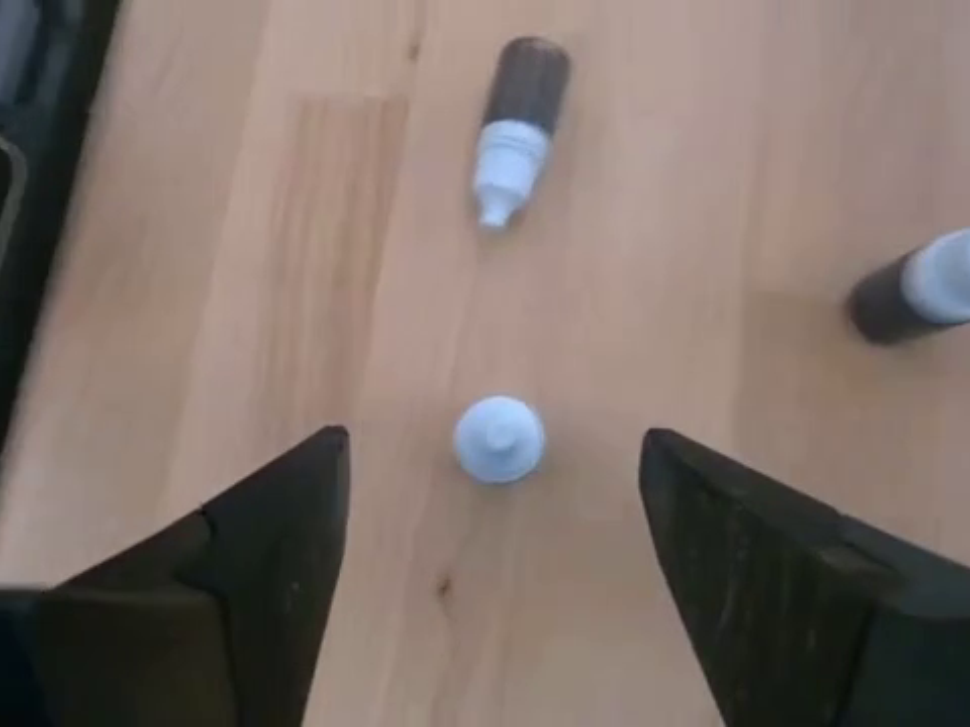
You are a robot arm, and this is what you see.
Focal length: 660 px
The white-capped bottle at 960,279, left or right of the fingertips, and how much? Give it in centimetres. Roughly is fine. 9 to the right
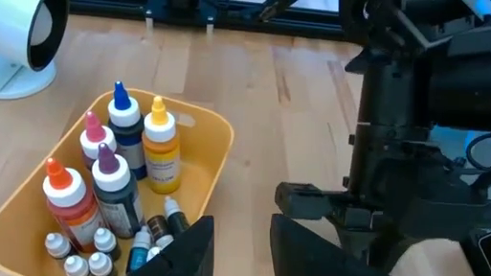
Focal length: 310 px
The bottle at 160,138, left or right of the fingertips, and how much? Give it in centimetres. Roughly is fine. 6 to the left
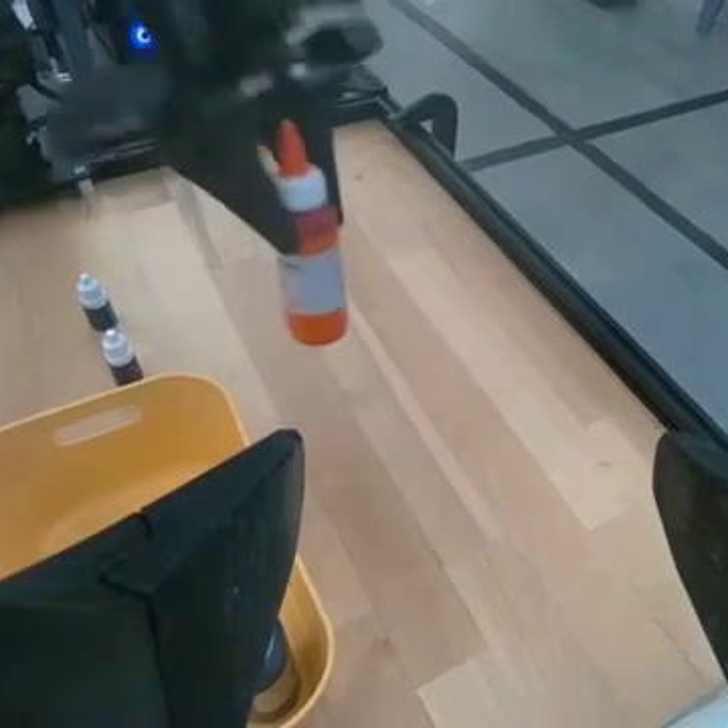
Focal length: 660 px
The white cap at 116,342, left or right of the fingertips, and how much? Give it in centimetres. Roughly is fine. 22 to the left
